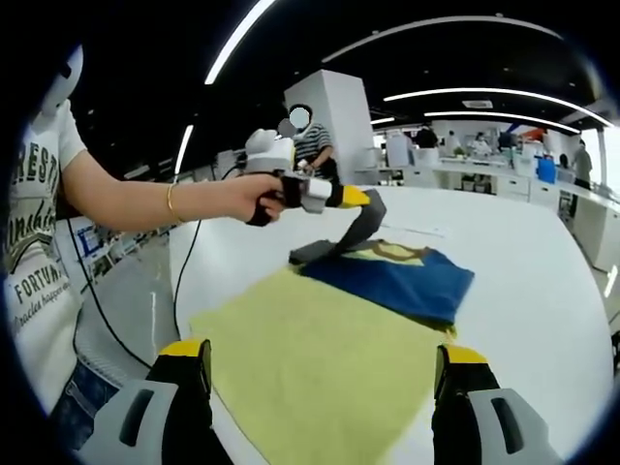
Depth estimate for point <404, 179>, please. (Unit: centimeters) 228.0
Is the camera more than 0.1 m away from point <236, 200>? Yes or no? yes
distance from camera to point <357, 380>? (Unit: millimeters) 182
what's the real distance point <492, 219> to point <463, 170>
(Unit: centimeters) 181.0
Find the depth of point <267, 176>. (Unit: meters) 0.252
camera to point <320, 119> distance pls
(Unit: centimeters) 277.6
